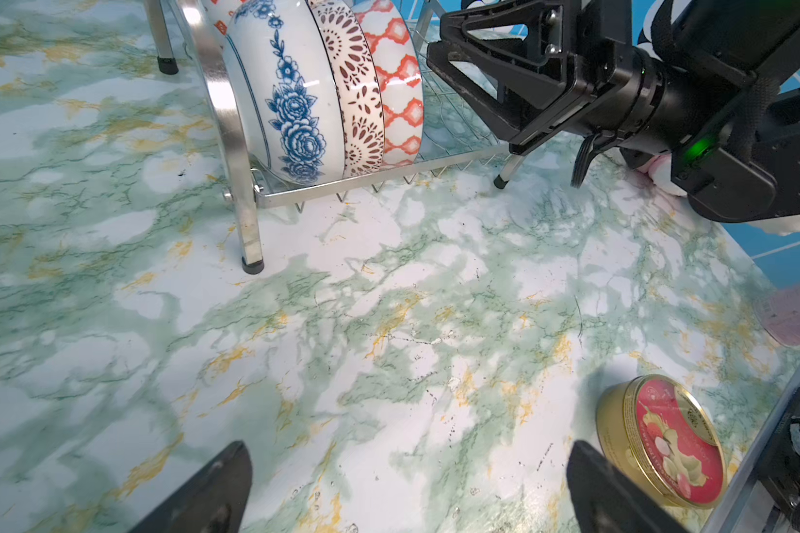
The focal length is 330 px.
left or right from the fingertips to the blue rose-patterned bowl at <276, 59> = left
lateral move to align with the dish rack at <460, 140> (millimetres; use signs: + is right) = 79
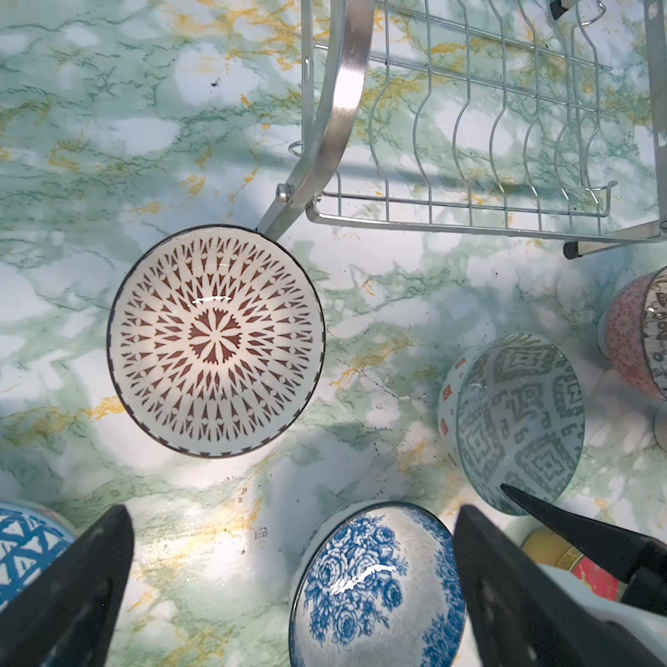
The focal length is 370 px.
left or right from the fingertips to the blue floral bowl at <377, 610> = right
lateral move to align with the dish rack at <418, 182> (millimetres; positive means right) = 112
